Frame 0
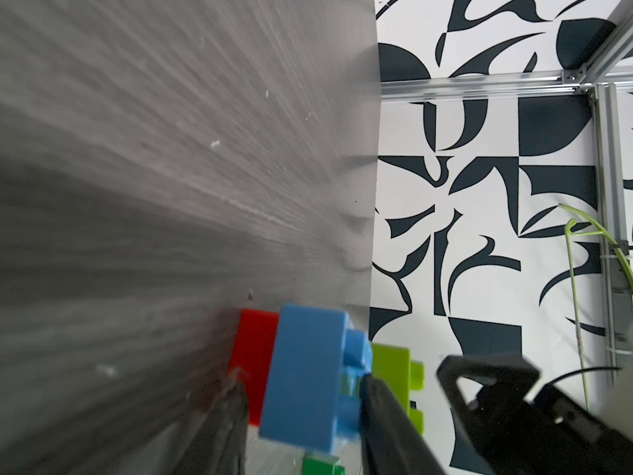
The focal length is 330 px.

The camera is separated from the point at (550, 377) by sixty-five centimetres.
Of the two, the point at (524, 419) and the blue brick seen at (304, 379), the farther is the point at (524, 419).
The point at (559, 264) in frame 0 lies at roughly sixty-seven centimetres from the camera.
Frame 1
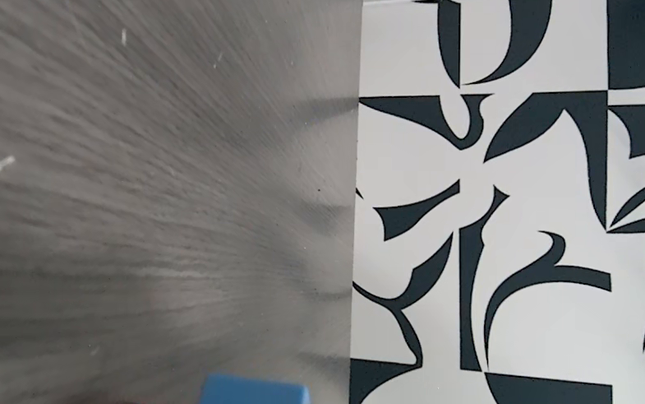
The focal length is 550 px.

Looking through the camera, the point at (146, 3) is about eleven centimetres away.
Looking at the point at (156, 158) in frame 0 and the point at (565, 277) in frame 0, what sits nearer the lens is the point at (156, 158) in frame 0.
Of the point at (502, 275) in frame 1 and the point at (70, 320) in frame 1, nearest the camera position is the point at (70, 320) in frame 1.
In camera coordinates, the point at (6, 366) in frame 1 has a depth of seven centimetres.
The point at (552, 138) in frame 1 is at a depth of seventy-five centimetres.
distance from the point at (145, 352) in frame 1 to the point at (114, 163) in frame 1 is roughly four centimetres
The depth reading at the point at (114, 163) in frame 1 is ten centimetres.
